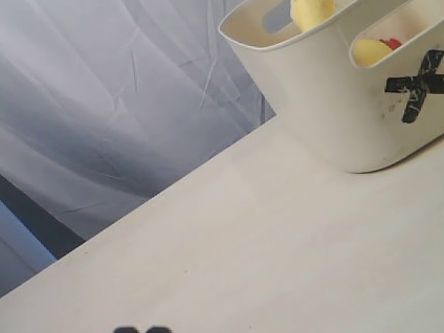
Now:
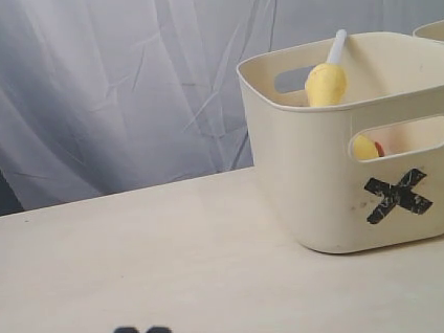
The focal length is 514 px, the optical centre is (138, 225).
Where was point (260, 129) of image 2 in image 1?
[262, 77]
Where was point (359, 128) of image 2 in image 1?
[353, 34]
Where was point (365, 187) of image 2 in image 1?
[387, 90]
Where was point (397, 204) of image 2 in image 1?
[427, 93]
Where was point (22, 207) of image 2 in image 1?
[83, 240]
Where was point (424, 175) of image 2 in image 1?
[443, 52]
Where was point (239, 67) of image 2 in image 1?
[220, 28]
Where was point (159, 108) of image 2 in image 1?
[168, 97]
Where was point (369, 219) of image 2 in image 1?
[404, 119]
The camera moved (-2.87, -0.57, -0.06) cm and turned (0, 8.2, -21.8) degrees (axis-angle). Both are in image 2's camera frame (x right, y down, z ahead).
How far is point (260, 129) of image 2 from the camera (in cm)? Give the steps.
Match in image 1: (262, 77)
Lens distortion: small
Corrected for the turn = (262, 77) rotated by (0, -8.2, 21.8) degrees = (232, 123)
Parallax in x = 232 - 260 = -28 px
Pixels from centre = 232 - 138 = 94 px
Depth = (focal length * move right - pixels from centre * move ahead) / parallax = (514 * (-2.87) - 94 * (-0.06)) / (-28) = (-1475.18 - (-5.64)) / (-28) = -1469.54 / (-28) = 52.5 cm
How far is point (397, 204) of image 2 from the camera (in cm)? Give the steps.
Match in image 1: (427, 93)
Lens distortion: small
Corrected for the turn = (427, 93) rotated by (0, -8.2, 21.8) degrees = (364, 198)
Parallax in x = 364 - 397 = -33 px
Pixels from centre = 364 - 138 = 226 px
Depth = (focal length * move right - pixels from centre * move ahead) / parallax = (514 * (-2.87) - 226 * (-0.06)) / (-33) = (-1475.18 - (-13.56)) / (-33) = -1461.62 / (-33) = 44.3 cm
